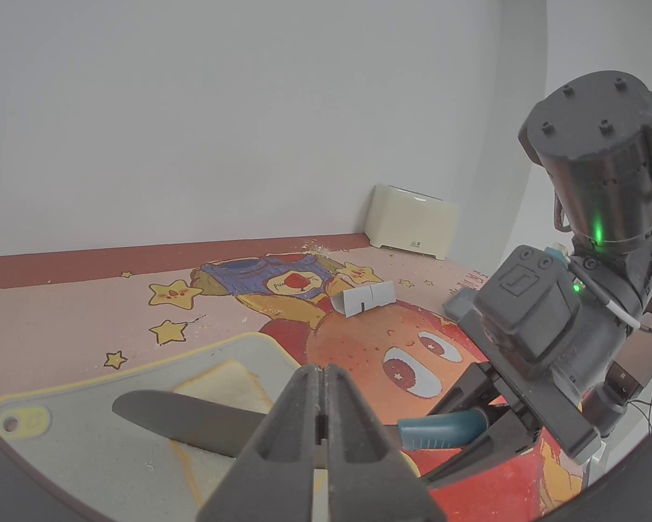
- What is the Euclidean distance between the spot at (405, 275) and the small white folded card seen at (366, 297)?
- 8 inches
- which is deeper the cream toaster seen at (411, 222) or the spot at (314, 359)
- the cream toaster seen at (411, 222)
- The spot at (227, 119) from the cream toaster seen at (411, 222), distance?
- 19 inches
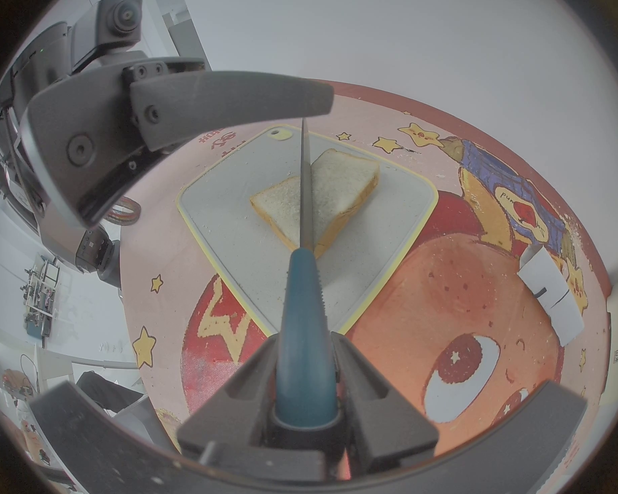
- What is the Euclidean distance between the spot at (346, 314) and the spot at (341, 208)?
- 3 inches
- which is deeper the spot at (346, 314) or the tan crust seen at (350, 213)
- the tan crust seen at (350, 213)
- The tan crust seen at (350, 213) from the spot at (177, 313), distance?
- 7 inches
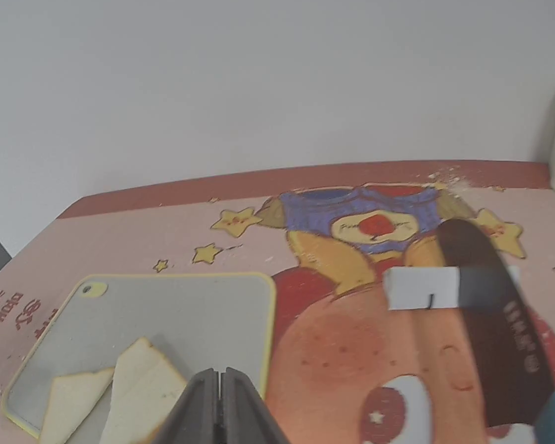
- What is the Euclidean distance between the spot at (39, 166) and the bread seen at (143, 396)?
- 30 inches
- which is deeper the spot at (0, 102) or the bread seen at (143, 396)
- the spot at (0, 102)
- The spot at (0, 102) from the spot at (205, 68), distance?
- 26 inches
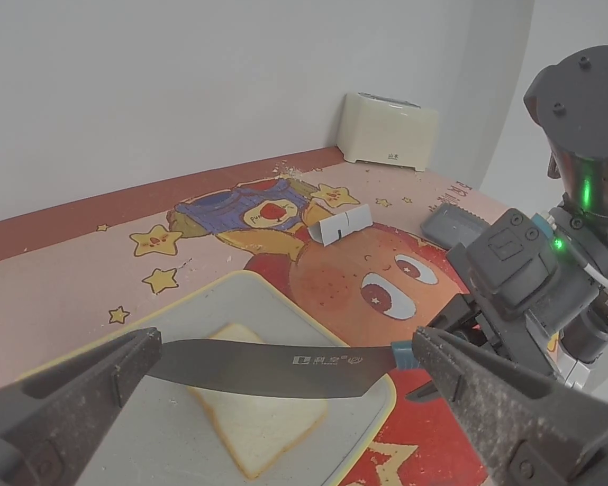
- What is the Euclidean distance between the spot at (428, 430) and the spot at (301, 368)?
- 5 inches
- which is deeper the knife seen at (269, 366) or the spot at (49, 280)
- the spot at (49, 280)
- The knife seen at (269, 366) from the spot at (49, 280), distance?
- 10 inches
